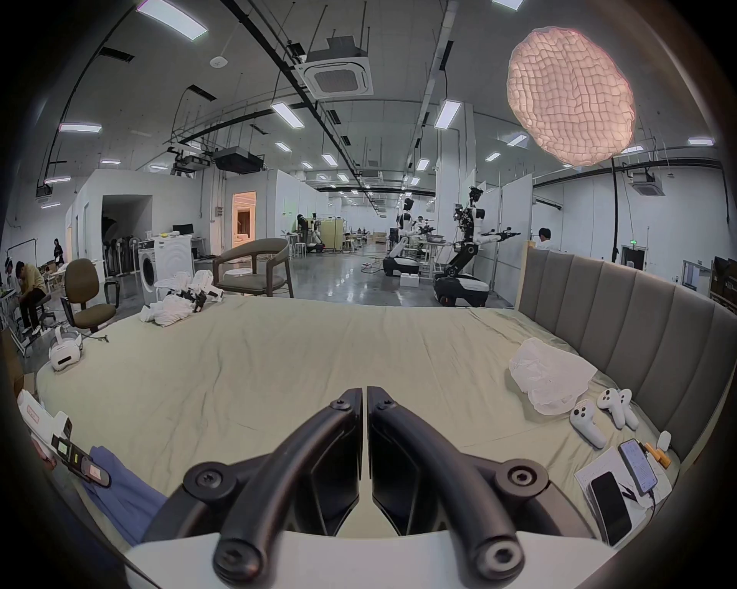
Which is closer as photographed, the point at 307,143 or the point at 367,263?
the point at 367,263

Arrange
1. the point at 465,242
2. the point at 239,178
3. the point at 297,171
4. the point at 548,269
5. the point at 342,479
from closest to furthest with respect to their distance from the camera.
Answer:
the point at 342,479, the point at 548,269, the point at 465,242, the point at 239,178, the point at 297,171

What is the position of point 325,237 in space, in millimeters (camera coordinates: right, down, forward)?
(-1502, -1988, 7222)

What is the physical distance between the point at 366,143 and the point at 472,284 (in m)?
6.823

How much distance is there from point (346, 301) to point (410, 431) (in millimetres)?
2740

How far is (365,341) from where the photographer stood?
694 mm

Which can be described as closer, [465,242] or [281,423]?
[281,423]

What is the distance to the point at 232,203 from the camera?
6213 millimetres

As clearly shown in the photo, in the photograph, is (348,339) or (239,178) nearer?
(348,339)

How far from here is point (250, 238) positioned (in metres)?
6.648

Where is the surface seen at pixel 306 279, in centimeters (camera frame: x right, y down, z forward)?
(-113.8, -28.0, 388.2)

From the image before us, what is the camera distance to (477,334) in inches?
29.37

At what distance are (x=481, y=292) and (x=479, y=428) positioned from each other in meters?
2.429

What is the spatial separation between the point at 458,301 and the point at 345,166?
23.090 feet

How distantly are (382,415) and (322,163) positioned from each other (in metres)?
8.596

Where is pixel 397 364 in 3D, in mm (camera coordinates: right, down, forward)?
(77, 189, 572)

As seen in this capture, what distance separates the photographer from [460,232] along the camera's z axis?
2765mm

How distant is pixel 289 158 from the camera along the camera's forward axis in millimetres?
6557

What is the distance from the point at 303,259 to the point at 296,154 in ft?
13.519

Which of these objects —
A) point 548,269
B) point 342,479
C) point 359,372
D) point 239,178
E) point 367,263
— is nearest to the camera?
point 342,479

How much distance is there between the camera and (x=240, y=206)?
6364mm

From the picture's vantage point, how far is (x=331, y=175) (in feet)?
23.557

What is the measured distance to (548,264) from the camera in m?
0.761
